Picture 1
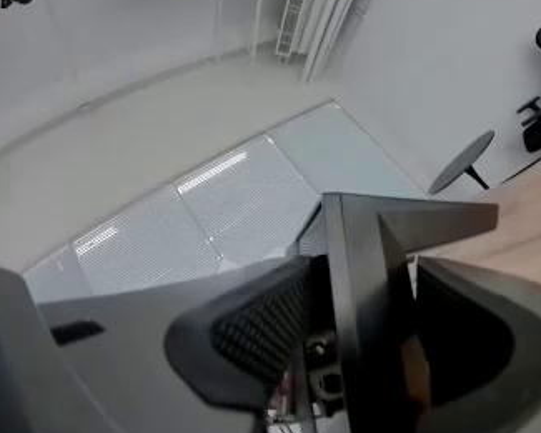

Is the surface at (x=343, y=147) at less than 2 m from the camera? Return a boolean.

False

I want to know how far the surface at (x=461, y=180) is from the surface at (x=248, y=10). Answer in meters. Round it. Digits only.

3.3

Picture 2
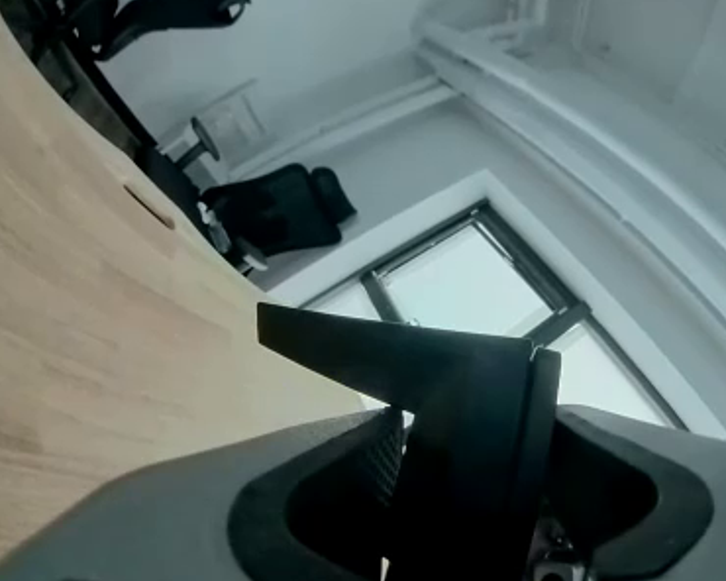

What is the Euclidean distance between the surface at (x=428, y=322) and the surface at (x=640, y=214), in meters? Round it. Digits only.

1.2

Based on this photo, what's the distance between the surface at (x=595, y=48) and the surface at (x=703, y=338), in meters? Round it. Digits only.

2.3

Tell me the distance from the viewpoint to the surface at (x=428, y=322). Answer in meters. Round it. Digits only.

1.7

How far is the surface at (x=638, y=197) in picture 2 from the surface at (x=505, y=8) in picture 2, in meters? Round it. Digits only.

2.1

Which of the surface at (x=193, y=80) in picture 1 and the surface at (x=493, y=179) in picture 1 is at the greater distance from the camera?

surface at (x=193, y=80) in picture 1

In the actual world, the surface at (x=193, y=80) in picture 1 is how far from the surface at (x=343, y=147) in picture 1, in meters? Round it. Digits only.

2.0

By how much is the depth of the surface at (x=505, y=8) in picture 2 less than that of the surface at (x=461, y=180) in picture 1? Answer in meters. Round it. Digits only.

0.8

